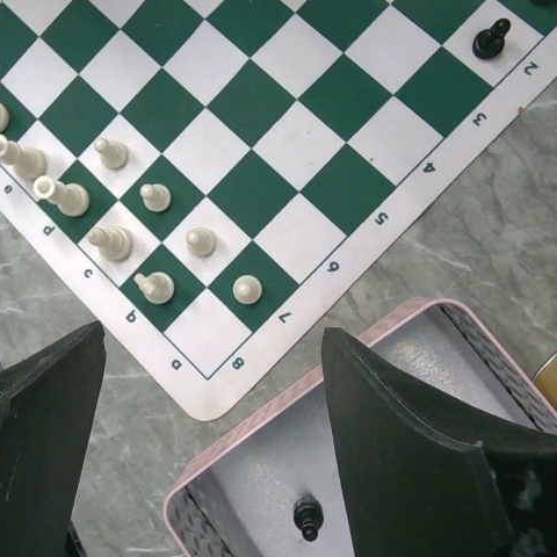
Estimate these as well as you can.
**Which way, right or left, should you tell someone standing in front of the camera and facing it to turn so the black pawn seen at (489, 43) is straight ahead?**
left

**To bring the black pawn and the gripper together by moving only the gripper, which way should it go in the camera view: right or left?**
right

